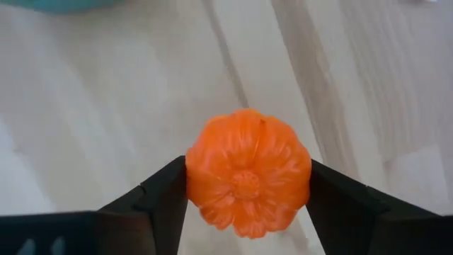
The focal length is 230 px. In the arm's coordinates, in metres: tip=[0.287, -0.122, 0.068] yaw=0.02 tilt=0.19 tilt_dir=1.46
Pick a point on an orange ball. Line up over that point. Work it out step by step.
Orange ball: at (248, 172)
Spot straight below the gripper: (249, 169)
Error right in the image: about -0.003 m
Error up in the image: about 0.007 m
Image right, in the arm's axes = (cos(yaw), sin(yaw)) = (cos(0.02), sin(0.02)) = (1.000, 0.020)
Image up, in the arm's axes = (-sin(yaw), cos(yaw)) = (-0.020, 1.000)
Move = error right * image right + error up * image up = -0.003 * (1.000, 0.020) + 0.007 * (-0.020, 1.000) = (-0.003, 0.007) m
Target = tip + move = (0.287, -0.122) + (-0.003, 0.007) = (0.284, -0.115) m
Distance to move = sqrt((-0.003)^2 + 0.007^2) = 0.008 m
Lined up to begin with (within 0.02 m)? 0.008 < 0.02, so yes
